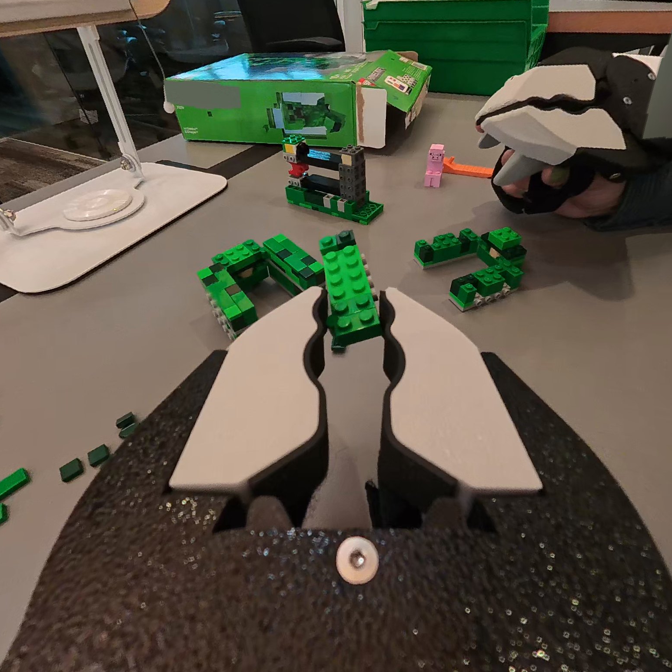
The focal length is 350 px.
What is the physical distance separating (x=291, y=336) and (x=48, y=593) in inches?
2.61

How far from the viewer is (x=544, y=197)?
247 millimetres

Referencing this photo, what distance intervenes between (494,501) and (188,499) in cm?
5.3

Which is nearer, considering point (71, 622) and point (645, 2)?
point (71, 622)

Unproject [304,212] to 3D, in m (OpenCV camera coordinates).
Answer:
(-0.030, -0.124, 0.343)

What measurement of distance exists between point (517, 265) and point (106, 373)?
0.935 ft

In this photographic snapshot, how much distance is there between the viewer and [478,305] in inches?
9.21

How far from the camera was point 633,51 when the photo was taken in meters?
0.611

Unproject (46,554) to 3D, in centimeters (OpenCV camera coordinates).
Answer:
(-12.0, 9.1, 15.9)

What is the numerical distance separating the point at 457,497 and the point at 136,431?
0.213 ft

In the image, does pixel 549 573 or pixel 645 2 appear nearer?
pixel 549 573

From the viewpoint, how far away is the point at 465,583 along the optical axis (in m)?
0.048

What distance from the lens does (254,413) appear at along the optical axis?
0.079m

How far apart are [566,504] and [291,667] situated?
49 mm

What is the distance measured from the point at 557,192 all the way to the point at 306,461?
0.887 feet

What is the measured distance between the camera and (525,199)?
26.2 centimetres

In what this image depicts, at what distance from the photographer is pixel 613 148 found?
0.194m

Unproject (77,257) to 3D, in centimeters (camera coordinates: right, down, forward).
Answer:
(-21.9, -6.9, 30.8)

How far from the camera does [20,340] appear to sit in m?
0.249

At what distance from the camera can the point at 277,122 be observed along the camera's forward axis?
44.9cm
